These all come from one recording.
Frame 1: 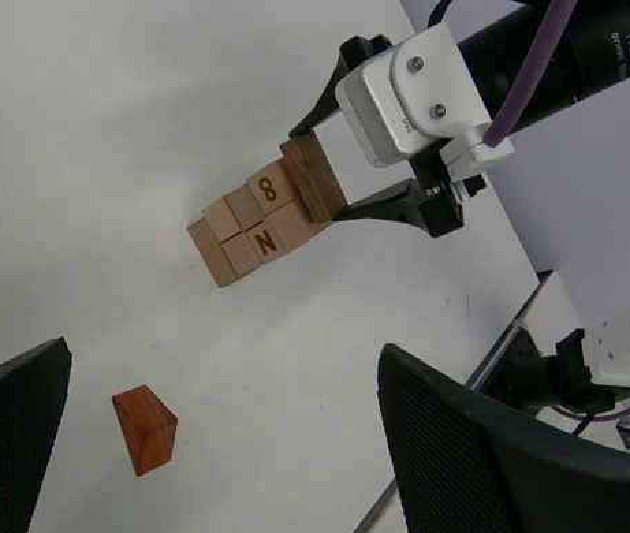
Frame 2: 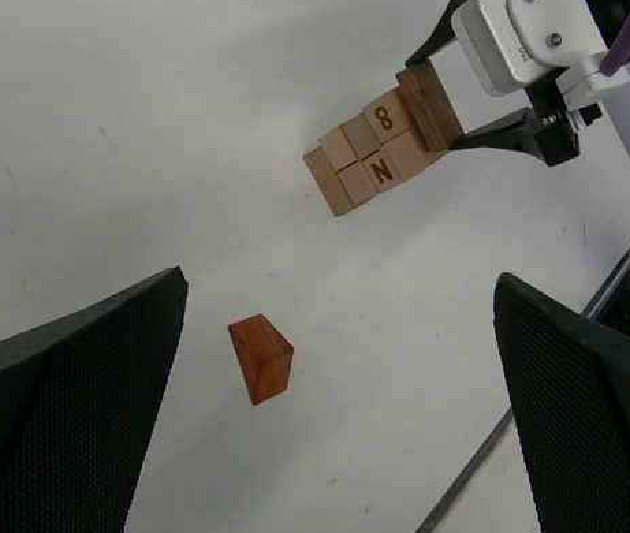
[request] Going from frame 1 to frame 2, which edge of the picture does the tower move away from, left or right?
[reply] Left.
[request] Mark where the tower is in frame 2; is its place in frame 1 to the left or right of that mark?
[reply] Left.
